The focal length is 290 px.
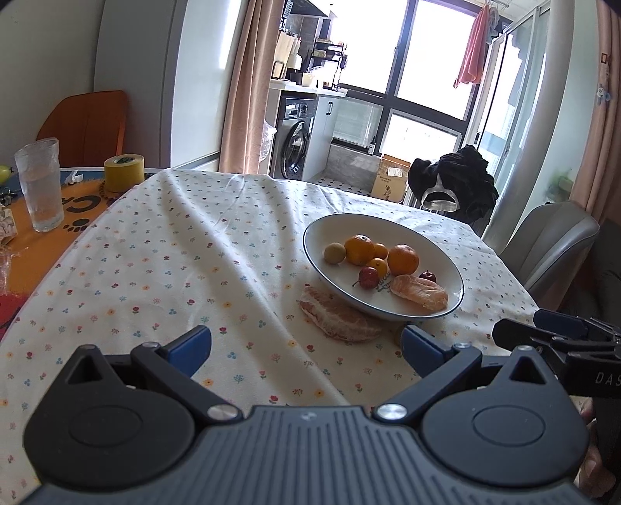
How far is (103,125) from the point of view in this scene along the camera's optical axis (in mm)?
769

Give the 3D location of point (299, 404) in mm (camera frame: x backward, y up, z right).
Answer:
(-204, -113, -6)

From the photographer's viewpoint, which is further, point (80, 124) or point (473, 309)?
point (80, 124)

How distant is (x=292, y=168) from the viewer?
2.036 meters

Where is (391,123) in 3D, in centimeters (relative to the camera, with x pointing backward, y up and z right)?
(-260.9, 136.7, 84.8)

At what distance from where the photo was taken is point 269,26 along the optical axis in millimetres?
969

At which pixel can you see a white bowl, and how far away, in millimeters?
(330, 229), 382 millimeters

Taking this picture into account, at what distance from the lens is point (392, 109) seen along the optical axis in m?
2.484

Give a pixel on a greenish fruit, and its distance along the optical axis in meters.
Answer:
(335, 253), 0.348 meters

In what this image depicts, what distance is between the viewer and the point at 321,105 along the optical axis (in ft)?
6.920

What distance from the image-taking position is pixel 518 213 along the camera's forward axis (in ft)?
3.632

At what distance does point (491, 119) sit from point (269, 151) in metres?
1.702

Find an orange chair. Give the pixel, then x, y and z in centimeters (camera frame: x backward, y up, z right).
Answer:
(89, 124), at (-76.1, 50.1, -81.2)

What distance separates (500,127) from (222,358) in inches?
91.50

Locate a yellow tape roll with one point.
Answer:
(123, 172)

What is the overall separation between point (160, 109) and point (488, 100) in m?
2.301

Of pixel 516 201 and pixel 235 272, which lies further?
pixel 516 201

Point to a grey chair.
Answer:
(551, 245)

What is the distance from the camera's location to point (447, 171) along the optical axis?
1176 millimetres

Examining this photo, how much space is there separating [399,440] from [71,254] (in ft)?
1.235

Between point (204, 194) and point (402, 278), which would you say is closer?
point (402, 278)

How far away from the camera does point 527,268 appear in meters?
0.996
